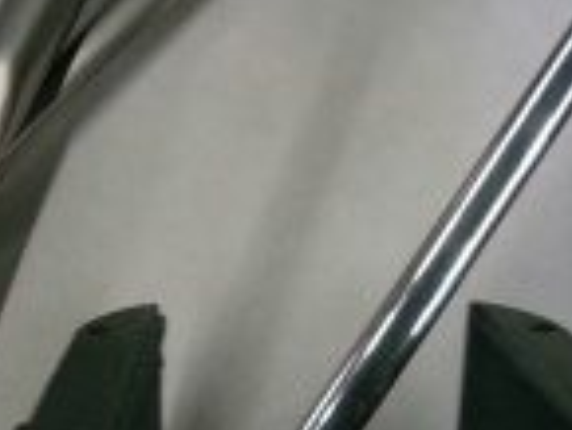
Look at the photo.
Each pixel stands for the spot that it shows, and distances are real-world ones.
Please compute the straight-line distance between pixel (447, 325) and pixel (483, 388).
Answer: About 3.4 centimetres apart.
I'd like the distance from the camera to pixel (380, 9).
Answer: Depth: 14.8 centimetres.
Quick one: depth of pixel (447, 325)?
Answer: Maybe 12.6 centimetres.
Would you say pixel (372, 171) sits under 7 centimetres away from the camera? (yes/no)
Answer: No.
